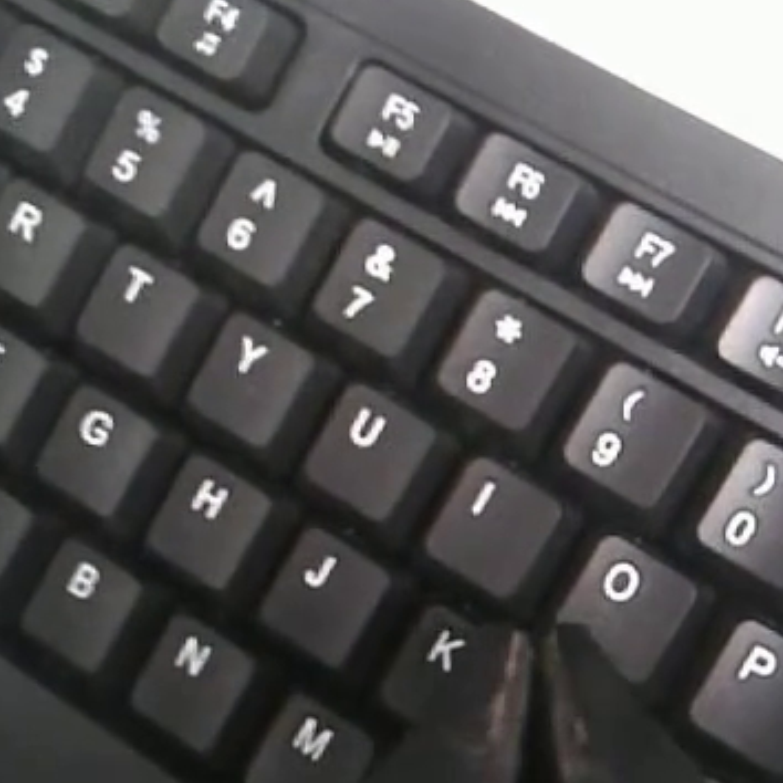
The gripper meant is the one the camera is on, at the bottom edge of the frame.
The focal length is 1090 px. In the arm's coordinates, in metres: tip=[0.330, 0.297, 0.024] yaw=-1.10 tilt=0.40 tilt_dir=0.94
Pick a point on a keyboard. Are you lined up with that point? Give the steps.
Keyboard: pixel (288, 330)
Spot straight below the gripper: (552, 731)
Error right in the picture ≈ -0.039 m
Error up in the picture ≈ 0.050 m
Picture right, in the arm's axes = (cos(yaw), sin(yaw)) = (cos(-1.10), sin(-1.10)) = (0.454, -0.891)
Picture up, in the arm's axes = (-sin(yaw), cos(yaw)) = (0.891, 0.454)
Move = error right × picture right + error up × picture up = -0.039 × (0.454, -0.891) + 0.050 × (0.891, 0.454) = (0.027, 0.057) m
Target = tip + move = (0.330, 0.297) + (0.027, 0.057) = (0.357, 0.354) m
Length of the move = √(0.027² + 0.057²) = 0.063 m
Lined up (within 0.02 m)? 0.063 ≥ 0.02, so no
